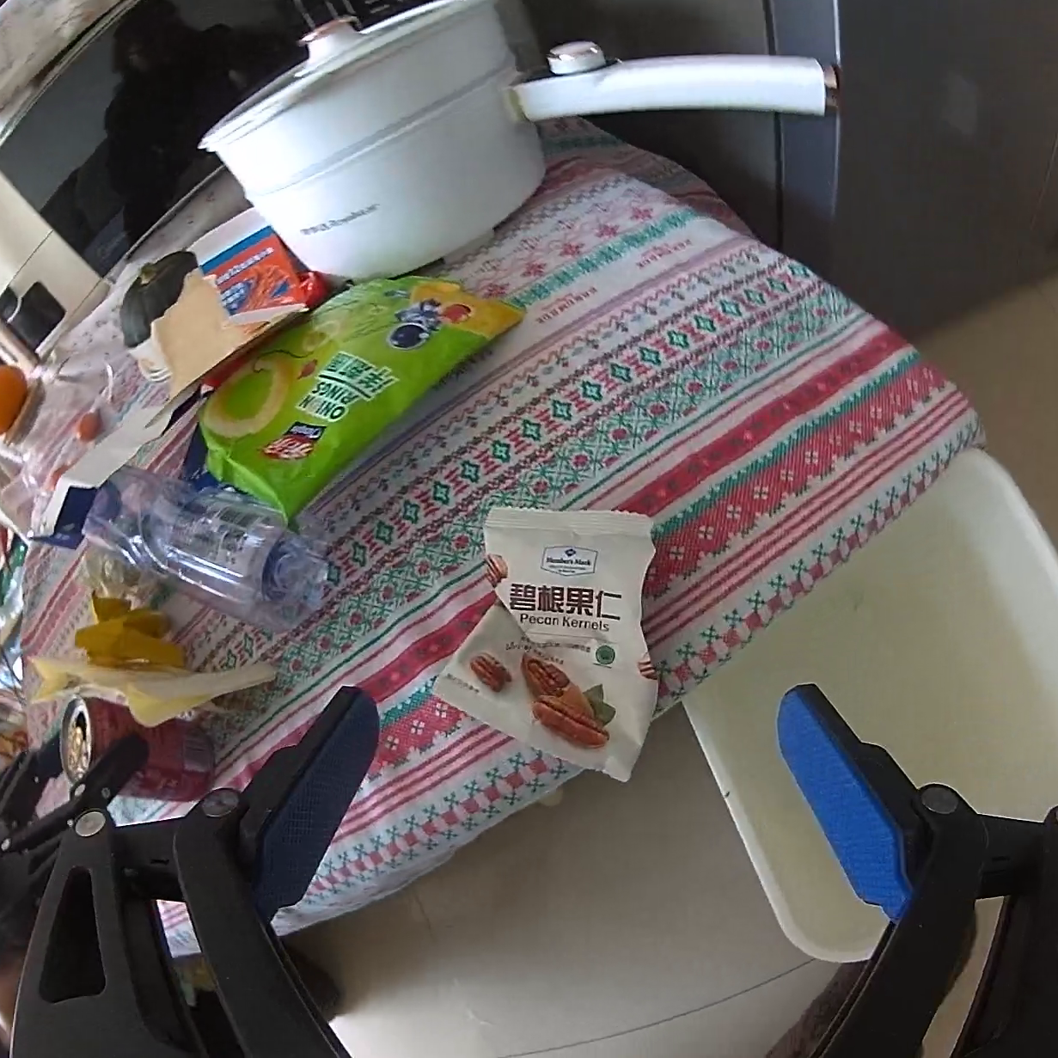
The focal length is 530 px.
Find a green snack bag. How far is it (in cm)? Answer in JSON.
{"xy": [321, 388], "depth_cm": 24.5}
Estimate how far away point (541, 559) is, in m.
0.198
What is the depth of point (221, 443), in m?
0.229
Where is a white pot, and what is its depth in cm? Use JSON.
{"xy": [388, 152], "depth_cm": 23.6}
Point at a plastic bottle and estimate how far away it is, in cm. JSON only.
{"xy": [225, 547], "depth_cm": 19.8}
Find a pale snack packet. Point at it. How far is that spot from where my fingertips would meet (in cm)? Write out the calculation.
Where the fingertips would meet: at (584, 691), depth: about 12.9 cm
Pale snack packet: at (555, 668), depth: about 19.1 cm
Ahead = object depth - fingertip depth = 19.1 - 12.9 = 6.2 cm
Right of the fingertips: about -1.0 cm
Down from the fingertips: about 0.9 cm
Straight-line distance = sqrt(ahead^2 + right^2 + down^2) = sqrt(6.2^2 + (-1.0)^2 + 0.9^2) = 6.3 cm
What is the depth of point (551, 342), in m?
0.276
